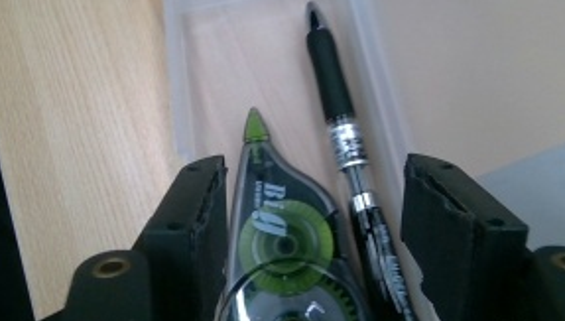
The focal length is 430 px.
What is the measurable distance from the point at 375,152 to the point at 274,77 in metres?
0.05

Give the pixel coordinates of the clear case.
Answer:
[495,40]

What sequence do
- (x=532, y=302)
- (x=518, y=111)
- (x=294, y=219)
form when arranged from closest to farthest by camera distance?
(x=532, y=302) < (x=294, y=219) < (x=518, y=111)

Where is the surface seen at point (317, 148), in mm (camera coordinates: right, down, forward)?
(14, -5, 165)

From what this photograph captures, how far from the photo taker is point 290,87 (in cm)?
17.4

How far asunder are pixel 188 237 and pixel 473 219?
4.8 cm

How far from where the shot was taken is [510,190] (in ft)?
0.51

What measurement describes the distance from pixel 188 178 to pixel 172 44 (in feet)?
0.36

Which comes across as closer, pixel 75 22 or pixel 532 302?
pixel 532 302

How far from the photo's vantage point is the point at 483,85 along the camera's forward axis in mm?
168

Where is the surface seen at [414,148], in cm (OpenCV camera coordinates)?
(5.0, -0.5, 16.2)

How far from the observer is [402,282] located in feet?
0.47

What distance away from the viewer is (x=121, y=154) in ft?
0.56

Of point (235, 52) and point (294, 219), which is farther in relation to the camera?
point (235, 52)

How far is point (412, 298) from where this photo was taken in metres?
0.14

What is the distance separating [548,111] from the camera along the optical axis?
16.3 centimetres

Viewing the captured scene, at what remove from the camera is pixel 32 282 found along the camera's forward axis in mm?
157

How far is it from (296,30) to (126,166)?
0.09 m
